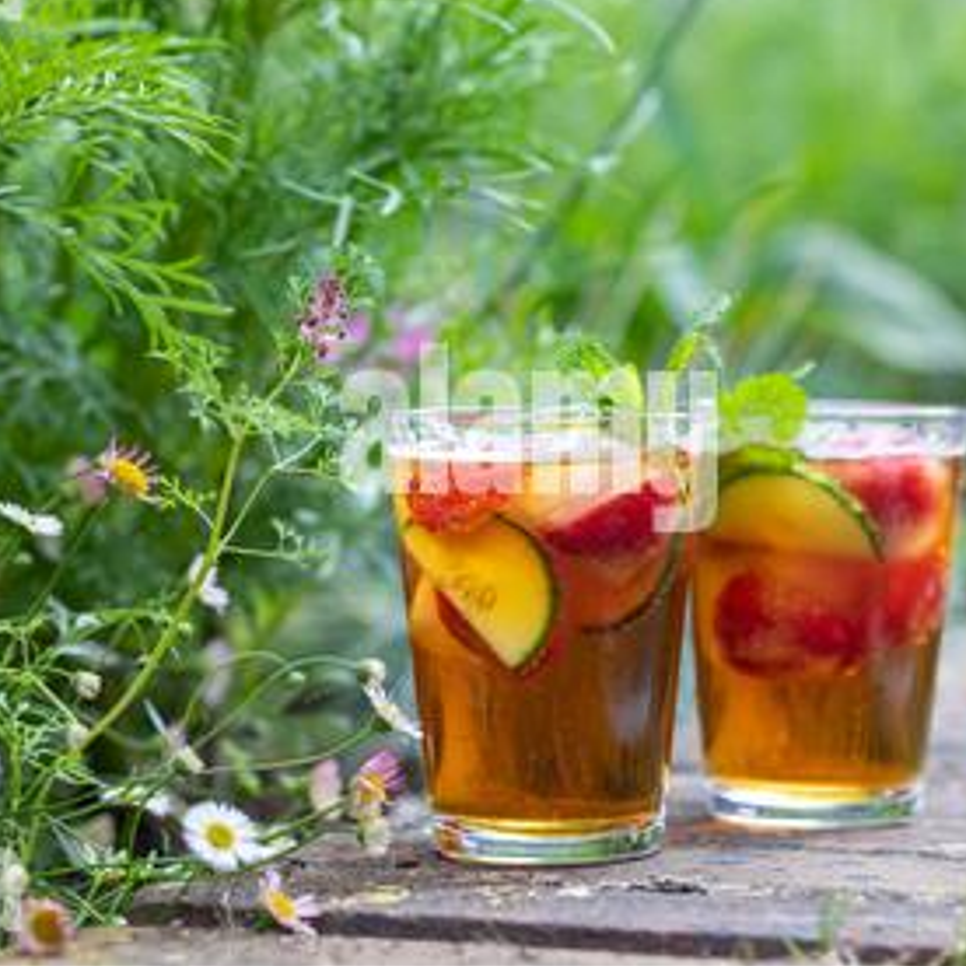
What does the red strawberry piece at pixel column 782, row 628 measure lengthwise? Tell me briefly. Around 1.8 inches, longest side.
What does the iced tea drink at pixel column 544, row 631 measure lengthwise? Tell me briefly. Around 4.9 inches, longest side.
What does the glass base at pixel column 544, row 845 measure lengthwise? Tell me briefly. Around 2.5 inches, longest side.
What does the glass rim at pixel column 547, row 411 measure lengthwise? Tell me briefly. Around 3.6 inches, longest side.
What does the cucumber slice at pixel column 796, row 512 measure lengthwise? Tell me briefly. Around 1.9 inches, longest side.
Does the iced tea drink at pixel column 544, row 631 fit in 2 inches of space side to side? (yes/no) No.
